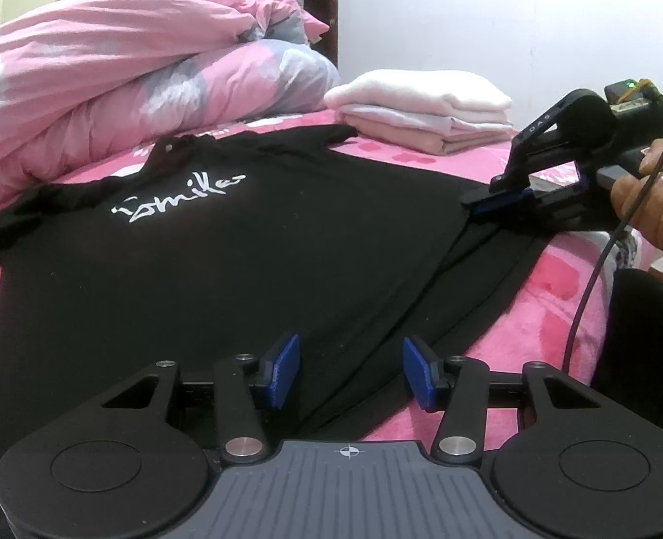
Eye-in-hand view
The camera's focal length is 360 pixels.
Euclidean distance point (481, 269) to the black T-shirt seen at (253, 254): 15.8cm
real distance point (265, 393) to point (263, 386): 0.2cm
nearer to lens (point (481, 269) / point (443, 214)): point (481, 269)
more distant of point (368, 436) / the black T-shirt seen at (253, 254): the black T-shirt seen at (253, 254)
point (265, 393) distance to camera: 10.0cm
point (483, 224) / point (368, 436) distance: 19.6cm
